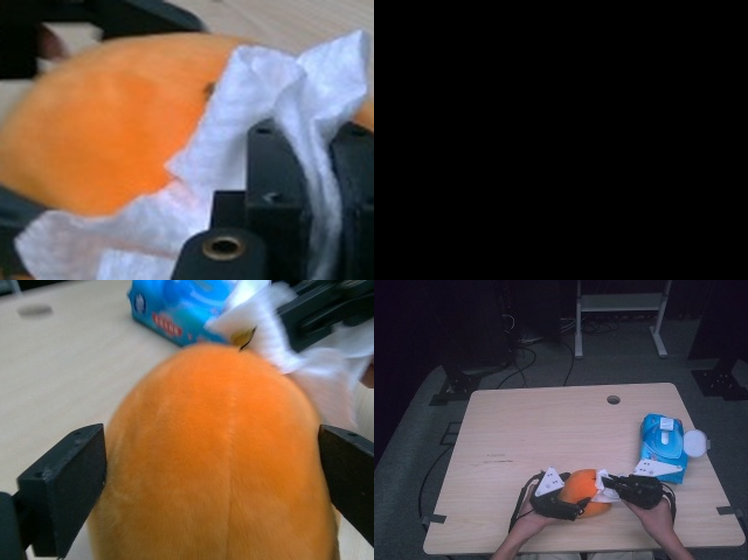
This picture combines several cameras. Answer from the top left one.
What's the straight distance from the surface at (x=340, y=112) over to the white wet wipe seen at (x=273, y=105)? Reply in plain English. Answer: distance from the surface at (x=340, y=112) to the white wet wipe seen at (x=273, y=105) is roughly 0.013 m
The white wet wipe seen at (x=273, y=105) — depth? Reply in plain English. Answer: From the viewpoint of this photo, the white wet wipe seen at (x=273, y=105) is 0.104 m away.
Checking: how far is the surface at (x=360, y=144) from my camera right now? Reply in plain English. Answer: The image puts the surface at (x=360, y=144) at a depth of 0.092 m.
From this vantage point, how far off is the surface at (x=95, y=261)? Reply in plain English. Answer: The estimated depth of the surface at (x=95, y=261) from the camera is 0.101 m.
